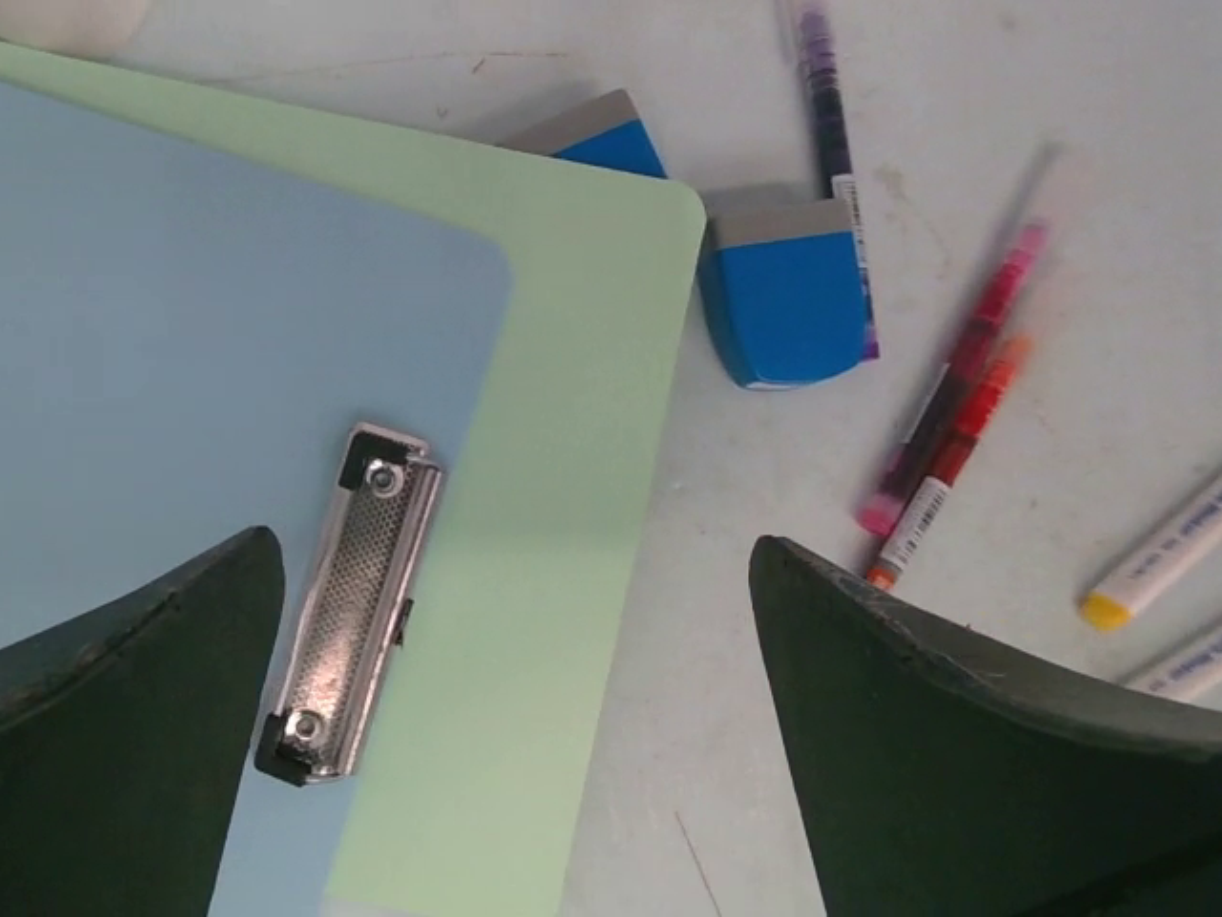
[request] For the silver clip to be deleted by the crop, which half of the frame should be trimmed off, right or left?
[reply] left
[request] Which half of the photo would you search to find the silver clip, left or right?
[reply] left
